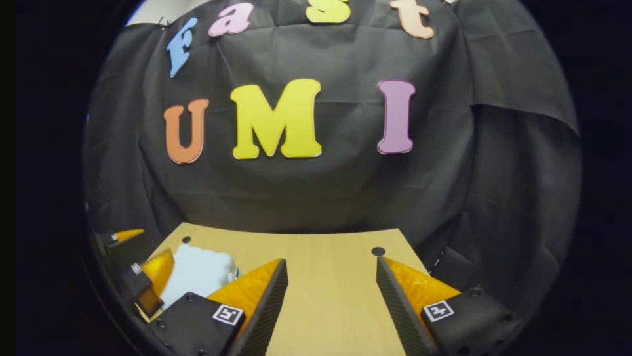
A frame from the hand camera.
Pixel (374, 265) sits 62.4cm from the camera.
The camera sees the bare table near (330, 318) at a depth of 41.8cm.
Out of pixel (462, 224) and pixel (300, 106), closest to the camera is pixel (300, 106).
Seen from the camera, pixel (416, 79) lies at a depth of 62.5cm.
